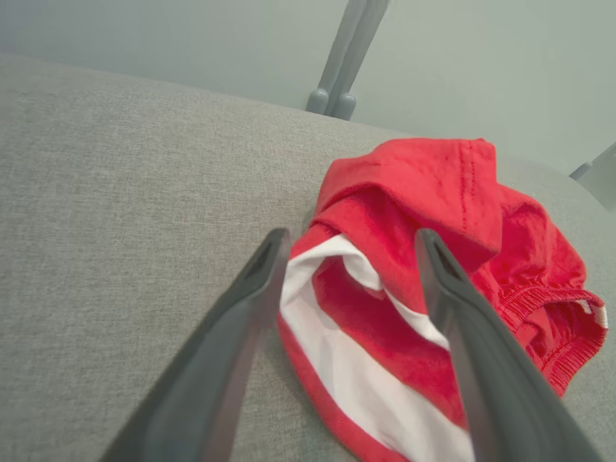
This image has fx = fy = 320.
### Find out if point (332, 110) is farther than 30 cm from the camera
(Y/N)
Y

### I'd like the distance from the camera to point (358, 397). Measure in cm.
The camera is 15.4 cm from point (358, 397).

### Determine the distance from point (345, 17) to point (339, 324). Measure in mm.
~546 mm

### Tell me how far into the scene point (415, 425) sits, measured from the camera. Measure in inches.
I'd say 5.7 in.

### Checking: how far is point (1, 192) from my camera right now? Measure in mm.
That's 173 mm.

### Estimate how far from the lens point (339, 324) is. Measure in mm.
168 mm.

